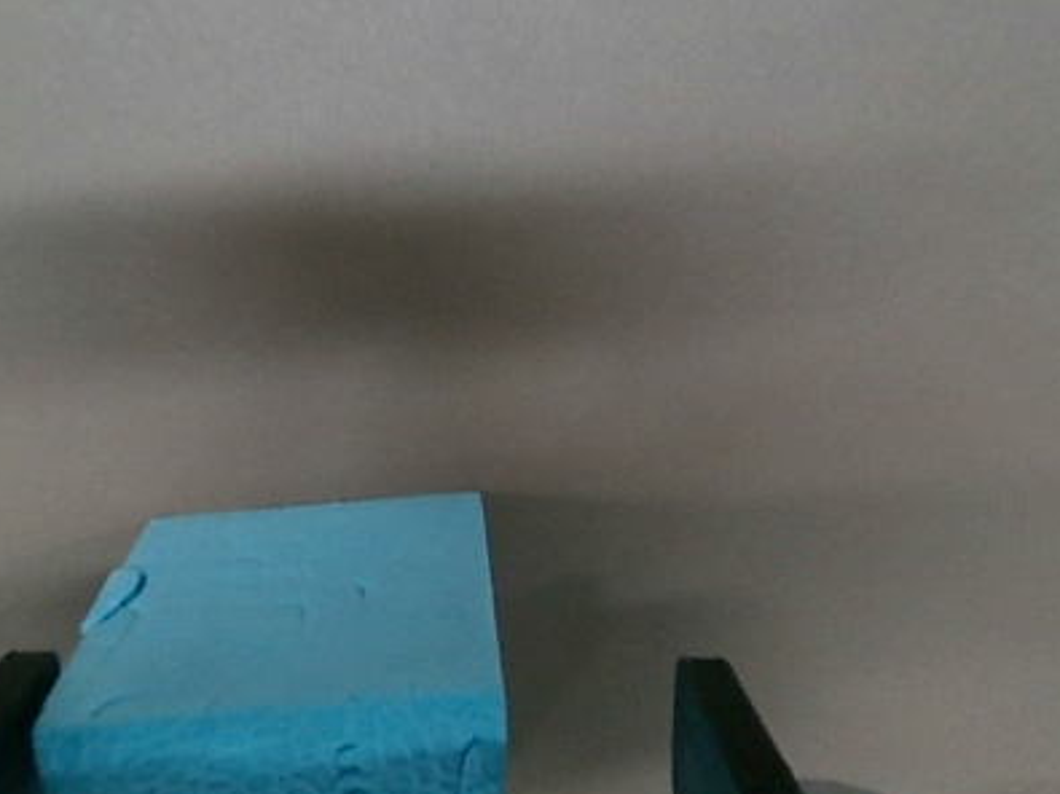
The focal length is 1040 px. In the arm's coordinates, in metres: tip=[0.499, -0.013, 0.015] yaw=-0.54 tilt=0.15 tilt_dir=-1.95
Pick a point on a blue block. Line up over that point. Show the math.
Blue block: at (272, 730)
Spot straight below the gripper: (372, 681)
Offset right in the picture ≈ -0.010 m
Offset up in the picture ≈ 0.017 m (measured in the arm's xy plane; from this camera angle, the point appears below the landing spot)
Picture right, in the arm's axes = (cos(yaw), sin(yaw)) = (cos(-0.54), sin(-0.54)) = (0.858, -0.514)
Picture up, in the arm's axes = (-sin(yaw), cos(yaw)) = (0.514, 0.858)
Move = offset right × picture right + offset up × picture up = -0.010 × (0.858, -0.514) + 0.017 × (0.514, 0.858) = (0.000, 0.020) m
Target = tip + move = (0.499, -0.013) + (0.000, 0.020) = (0.499, 0.007) m
Length of the move = √(0.000² + 0.020²) = 0.02000 m
Lined up already (within 0.02 m)? 0.02000 ≥ 0.02, so no
